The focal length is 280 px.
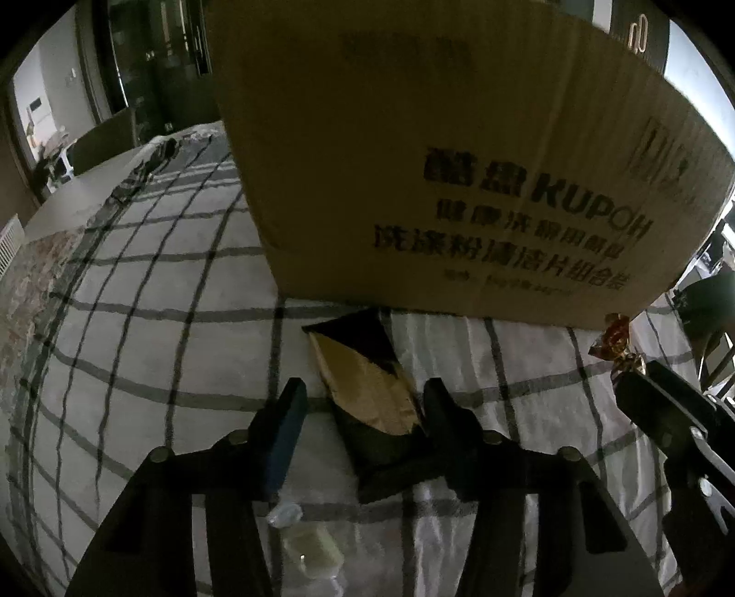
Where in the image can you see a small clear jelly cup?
(313,551)

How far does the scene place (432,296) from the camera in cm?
13.5

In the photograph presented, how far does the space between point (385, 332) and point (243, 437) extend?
81 millimetres

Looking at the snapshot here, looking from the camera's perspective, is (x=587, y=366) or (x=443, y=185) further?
(x=587, y=366)

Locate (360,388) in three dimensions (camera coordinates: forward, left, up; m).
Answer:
(0.117, 0.001, -0.032)

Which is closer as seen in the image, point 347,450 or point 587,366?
point 347,450

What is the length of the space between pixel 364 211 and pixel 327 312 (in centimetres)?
6.9

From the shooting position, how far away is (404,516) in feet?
0.312

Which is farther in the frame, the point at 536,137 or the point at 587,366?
the point at 587,366

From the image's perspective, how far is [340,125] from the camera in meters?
0.068

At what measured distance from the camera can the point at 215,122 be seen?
0.377 m

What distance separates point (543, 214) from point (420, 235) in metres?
0.048

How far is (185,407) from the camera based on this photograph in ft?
0.390

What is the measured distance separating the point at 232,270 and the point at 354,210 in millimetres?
111

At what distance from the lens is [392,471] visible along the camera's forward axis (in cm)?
9.9

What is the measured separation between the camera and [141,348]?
13.7cm

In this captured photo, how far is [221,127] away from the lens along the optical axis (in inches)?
14.01

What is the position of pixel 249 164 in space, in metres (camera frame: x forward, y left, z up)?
(0.082, 0.039, 0.051)
